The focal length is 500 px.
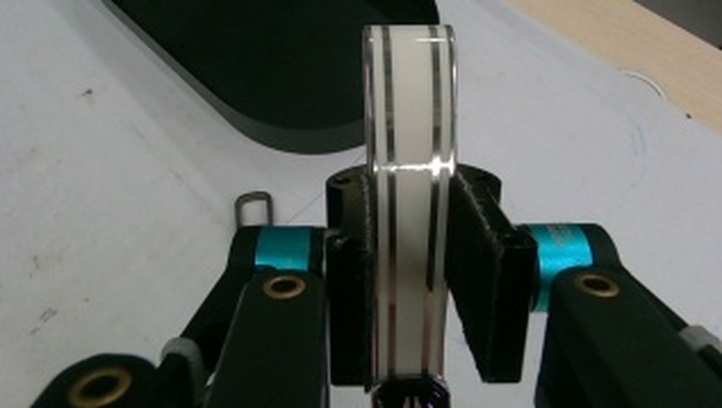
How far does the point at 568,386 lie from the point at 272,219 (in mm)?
223

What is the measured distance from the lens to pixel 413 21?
32.8 centimetres

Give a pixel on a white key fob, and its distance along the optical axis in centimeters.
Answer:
(406, 144), 9.9 centimeters

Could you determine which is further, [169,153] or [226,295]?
[169,153]

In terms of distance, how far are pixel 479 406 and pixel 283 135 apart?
0.571ft

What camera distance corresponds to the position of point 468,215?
92mm

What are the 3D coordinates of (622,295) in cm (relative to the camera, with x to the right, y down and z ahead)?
(3.6, 1.2, 6.8)

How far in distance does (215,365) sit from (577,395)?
0.164ft

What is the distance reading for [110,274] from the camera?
270 millimetres

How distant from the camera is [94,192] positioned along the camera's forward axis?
0.950ft

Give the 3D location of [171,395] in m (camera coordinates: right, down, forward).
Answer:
(-0.023, 0.023, 0.060)

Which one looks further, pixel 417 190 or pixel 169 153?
pixel 169 153

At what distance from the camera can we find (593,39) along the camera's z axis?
1.147 ft

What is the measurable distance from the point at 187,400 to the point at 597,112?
306 millimetres

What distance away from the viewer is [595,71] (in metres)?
0.317

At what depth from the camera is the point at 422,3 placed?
0.321 metres

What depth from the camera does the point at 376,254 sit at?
0.346 ft

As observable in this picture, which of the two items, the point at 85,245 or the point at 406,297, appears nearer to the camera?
the point at 406,297
